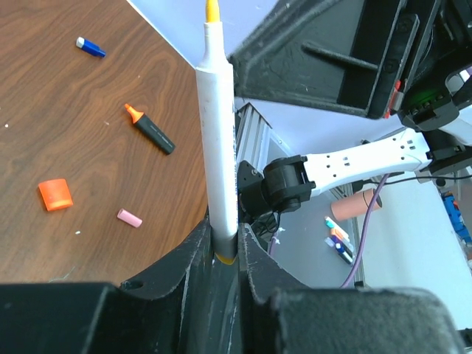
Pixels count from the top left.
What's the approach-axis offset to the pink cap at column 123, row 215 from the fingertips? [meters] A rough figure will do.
0.13
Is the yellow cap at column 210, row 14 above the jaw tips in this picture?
Yep
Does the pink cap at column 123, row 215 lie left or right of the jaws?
left
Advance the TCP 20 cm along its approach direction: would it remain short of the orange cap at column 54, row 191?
Nope
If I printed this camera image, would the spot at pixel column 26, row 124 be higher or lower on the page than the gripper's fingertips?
Higher
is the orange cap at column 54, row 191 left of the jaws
Yep
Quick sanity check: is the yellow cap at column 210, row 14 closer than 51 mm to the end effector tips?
Nope
